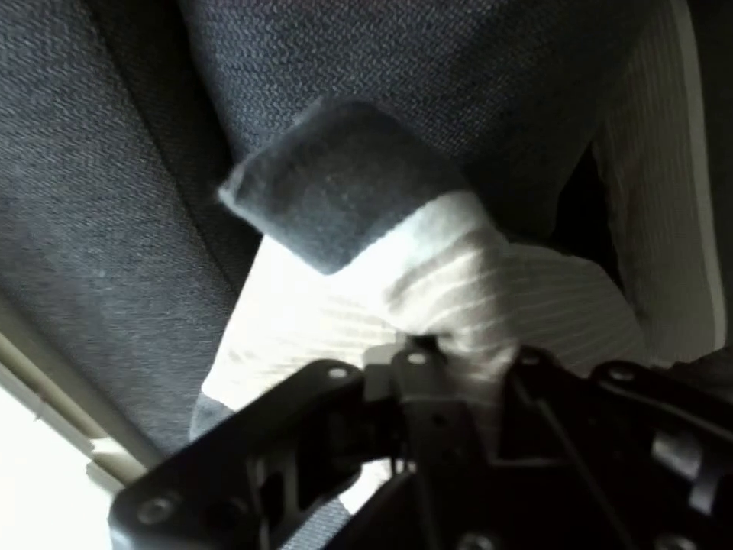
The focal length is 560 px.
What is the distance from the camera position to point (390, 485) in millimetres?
92

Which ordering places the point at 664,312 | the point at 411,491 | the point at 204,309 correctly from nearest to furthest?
the point at 411,491 < the point at 204,309 < the point at 664,312

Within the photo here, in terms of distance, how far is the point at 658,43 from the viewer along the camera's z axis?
0.456 meters

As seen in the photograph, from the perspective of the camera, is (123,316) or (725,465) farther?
(123,316)

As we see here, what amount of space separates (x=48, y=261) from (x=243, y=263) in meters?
0.110

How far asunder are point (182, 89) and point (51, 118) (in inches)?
2.25

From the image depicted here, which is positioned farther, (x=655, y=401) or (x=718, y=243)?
(x=718, y=243)

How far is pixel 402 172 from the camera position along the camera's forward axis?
143mm

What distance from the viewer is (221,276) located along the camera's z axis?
33.0 cm

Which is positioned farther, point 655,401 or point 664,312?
point 664,312

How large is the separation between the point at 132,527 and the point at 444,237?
0.093 metres

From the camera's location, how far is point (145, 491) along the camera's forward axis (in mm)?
85

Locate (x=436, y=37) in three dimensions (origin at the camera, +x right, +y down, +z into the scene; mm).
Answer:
(28, -94, 226)

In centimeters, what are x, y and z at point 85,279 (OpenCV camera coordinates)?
(-16.5, 0.2, 32.1)

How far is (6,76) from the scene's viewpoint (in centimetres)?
21.9

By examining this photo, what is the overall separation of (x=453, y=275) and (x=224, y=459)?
72mm

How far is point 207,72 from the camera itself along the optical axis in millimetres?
249

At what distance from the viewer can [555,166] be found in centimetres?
33.5

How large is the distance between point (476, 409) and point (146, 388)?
0.348m

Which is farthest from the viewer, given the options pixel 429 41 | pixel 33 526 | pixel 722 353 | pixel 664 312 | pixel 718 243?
pixel 722 353

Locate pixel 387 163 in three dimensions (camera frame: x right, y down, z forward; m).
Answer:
(0.005, -0.029, 0.144)

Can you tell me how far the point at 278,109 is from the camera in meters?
0.247
